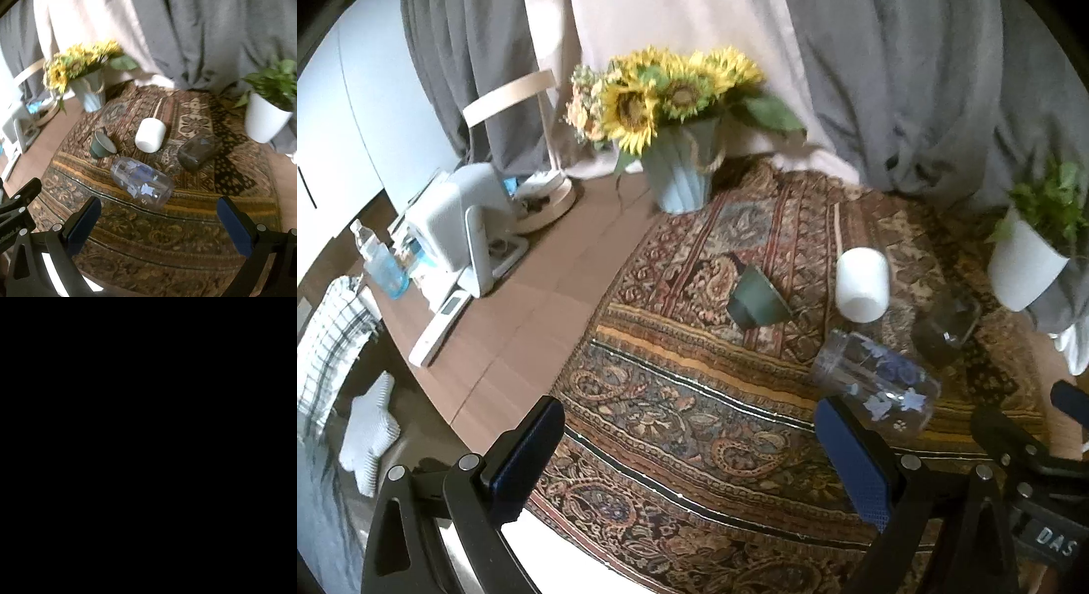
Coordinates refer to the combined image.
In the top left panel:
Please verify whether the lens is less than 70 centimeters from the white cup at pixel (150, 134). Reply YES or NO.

YES

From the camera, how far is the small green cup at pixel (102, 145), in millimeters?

315

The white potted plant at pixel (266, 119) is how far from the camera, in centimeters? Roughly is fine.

27

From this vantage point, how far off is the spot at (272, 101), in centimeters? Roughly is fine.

25

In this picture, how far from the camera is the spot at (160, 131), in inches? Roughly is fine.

13

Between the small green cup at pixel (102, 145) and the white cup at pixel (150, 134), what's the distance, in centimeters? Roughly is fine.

11

